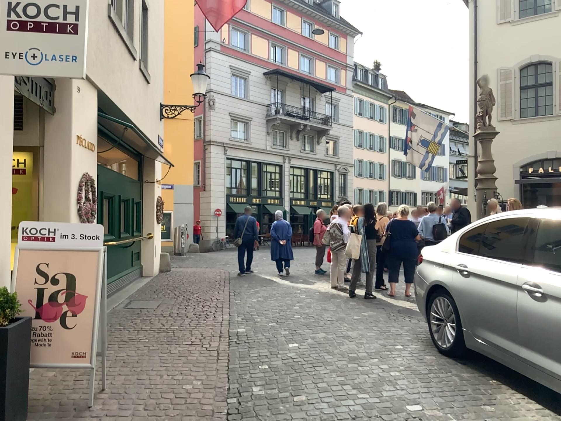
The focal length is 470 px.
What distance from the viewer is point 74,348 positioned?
11.4ft

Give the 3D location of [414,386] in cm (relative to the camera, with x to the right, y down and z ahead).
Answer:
(112, 141, 378)

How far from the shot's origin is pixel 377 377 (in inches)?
157

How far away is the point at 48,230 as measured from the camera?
369 centimetres

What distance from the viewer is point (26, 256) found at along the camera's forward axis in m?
3.58

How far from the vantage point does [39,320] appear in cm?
351

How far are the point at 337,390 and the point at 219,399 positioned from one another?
3.08 feet

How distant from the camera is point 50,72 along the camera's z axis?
3346 mm

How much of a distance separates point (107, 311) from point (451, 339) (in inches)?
124

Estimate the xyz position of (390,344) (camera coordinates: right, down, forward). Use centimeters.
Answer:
(121, 142, 496)

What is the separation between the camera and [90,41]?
340 centimetres

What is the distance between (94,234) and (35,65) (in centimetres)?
131

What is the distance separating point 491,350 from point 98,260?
10.6ft

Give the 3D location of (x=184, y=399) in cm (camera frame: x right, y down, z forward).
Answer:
(-72, 147, 366)

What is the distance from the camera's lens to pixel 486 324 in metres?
3.86

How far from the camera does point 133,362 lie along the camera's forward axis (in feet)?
14.4
